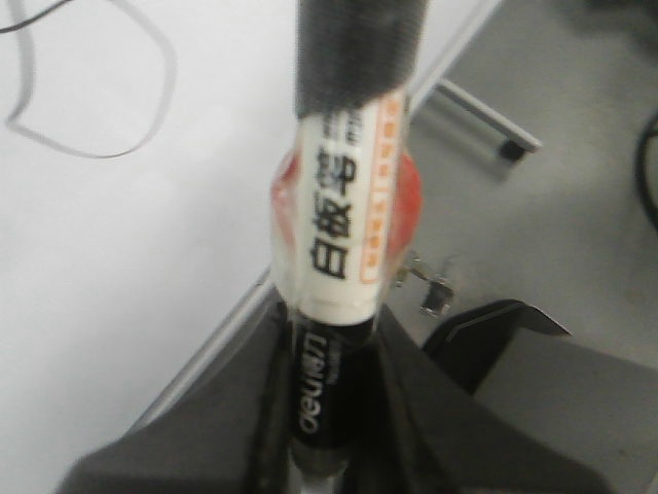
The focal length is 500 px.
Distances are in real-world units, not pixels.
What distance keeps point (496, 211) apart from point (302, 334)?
126.3 cm

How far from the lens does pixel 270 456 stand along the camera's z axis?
0.211ft

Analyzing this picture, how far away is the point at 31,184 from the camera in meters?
0.266

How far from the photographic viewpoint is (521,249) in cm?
125.1

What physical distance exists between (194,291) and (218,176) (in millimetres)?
88

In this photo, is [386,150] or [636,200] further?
[636,200]

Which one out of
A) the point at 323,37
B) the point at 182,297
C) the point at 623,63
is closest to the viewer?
the point at 323,37

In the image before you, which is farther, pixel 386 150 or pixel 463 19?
pixel 463 19

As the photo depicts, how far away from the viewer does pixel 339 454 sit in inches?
4.09

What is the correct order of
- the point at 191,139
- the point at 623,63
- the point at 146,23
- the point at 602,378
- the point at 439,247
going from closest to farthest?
the point at 146,23 → the point at 191,139 → the point at 602,378 → the point at 439,247 → the point at 623,63

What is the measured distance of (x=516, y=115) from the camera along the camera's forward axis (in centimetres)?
138.1

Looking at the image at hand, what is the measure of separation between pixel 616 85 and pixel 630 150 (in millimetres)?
202

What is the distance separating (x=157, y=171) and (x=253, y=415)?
0.267 meters

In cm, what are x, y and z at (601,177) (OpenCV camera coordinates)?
(70.8, -12.1, 132.3)

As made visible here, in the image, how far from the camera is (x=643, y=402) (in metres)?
0.556

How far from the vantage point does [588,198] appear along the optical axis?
1.303 metres

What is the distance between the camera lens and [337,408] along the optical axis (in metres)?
0.097

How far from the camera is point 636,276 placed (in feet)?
4.062

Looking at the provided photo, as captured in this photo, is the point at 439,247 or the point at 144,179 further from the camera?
the point at 439,247

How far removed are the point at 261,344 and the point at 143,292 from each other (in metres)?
0.270

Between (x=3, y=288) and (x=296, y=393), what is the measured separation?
246 millimetres

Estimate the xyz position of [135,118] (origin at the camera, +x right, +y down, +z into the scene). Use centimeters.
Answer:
(-11.1, -6.0, 29.0)

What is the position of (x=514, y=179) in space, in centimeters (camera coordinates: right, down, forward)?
(47.9, -11.6, 131.3)
